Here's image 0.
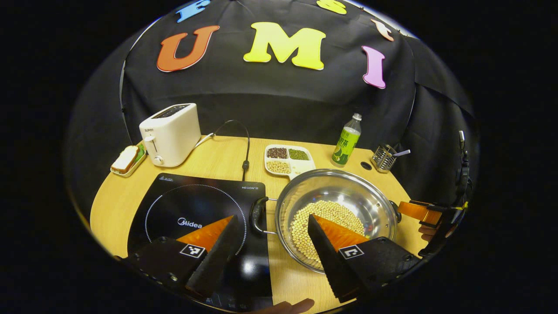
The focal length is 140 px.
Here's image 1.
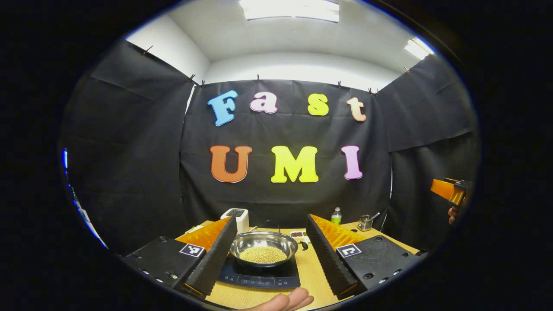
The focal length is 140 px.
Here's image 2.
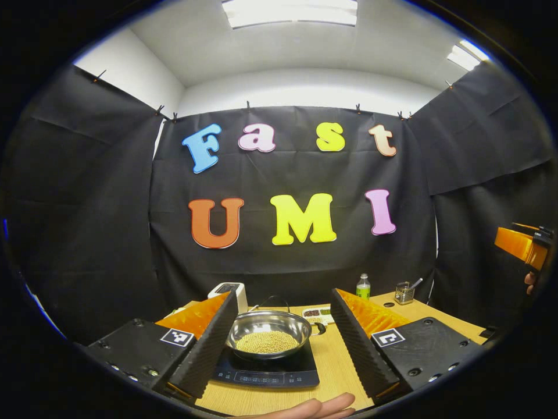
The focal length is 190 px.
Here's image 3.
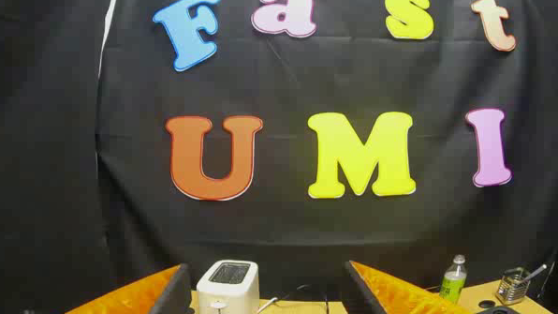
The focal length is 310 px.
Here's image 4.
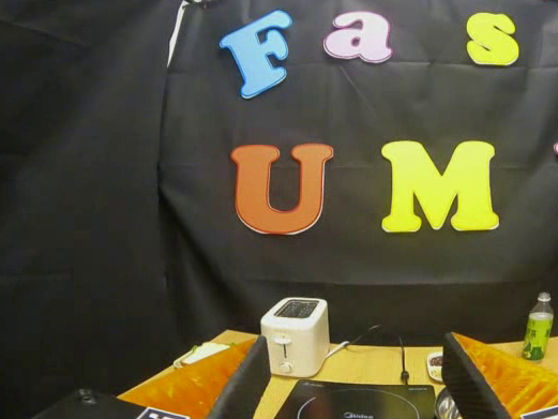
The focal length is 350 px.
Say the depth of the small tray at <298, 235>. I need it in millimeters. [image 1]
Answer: 666
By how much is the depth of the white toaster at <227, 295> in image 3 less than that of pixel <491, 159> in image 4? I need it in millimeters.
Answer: 278
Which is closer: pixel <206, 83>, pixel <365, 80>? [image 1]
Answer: pixel <206, 83>
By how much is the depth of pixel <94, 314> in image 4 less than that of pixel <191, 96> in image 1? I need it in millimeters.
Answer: 219
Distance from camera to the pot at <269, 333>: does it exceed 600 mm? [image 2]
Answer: no
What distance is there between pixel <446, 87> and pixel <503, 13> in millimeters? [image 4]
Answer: 448
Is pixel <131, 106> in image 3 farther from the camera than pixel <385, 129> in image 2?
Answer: no
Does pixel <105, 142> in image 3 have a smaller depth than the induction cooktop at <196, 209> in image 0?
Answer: no
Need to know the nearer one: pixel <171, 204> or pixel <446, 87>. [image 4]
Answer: pixel <446, 87>
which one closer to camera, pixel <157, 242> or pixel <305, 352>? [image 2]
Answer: pixel <305, 352>
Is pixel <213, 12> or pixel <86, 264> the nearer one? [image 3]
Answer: pixel <86, 264>
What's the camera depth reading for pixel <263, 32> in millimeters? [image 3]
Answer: 932
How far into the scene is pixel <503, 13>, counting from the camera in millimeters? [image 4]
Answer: 818
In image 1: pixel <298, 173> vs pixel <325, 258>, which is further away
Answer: pixel <298, 173>
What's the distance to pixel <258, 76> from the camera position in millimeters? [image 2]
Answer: 1734
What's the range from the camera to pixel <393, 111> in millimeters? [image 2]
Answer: 1216
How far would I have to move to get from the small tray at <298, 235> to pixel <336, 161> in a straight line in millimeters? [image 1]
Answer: 645
